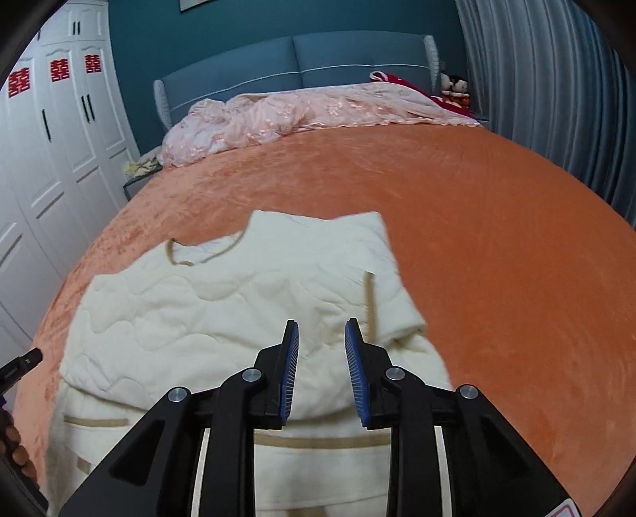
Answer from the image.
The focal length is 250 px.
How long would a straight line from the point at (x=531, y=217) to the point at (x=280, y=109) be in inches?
~44 in
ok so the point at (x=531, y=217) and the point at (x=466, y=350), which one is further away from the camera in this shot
The point at (x=531, y=217)
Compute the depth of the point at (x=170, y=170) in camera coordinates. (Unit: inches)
~40 in
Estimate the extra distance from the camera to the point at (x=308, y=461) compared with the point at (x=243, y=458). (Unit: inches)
~4 in
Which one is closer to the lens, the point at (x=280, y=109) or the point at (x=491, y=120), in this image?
The point at (x=280, y=109)
